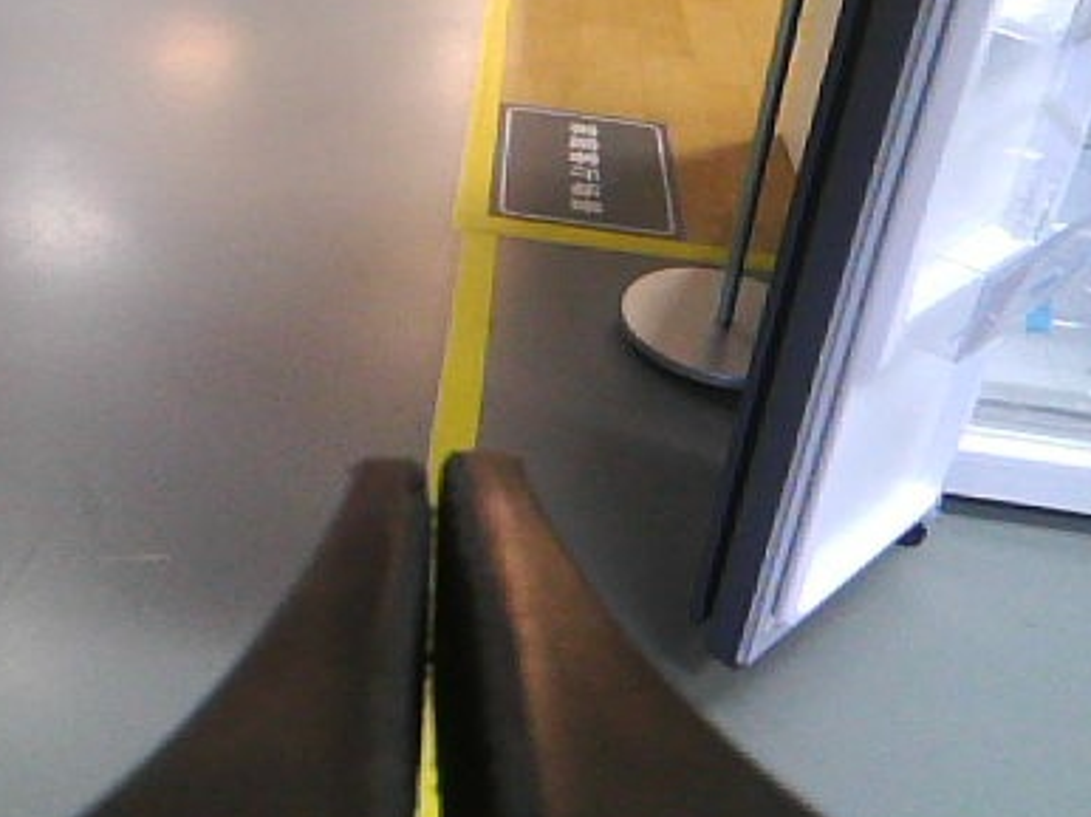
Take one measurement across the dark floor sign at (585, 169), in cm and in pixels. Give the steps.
Actual span ≈ 28.3 cm
Edge pixels: (499, 158), (670, 180)
Span in the image = √((670 − 499)² + (180 − 158)²) = 172 px
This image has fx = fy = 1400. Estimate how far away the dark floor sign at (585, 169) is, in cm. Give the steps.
Distance = focal length × actual span ÷ span in the image = 1400 × 28.3 ÷ 172 = 230.3 cm
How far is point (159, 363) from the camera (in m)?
1.711
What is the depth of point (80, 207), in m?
2.033
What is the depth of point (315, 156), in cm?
225.8
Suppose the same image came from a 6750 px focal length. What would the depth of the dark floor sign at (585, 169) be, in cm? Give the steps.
Distance = focal length × actual span ÷ span in the image = 6750 × 28.3 ÷ 172 = 1110.6 cm
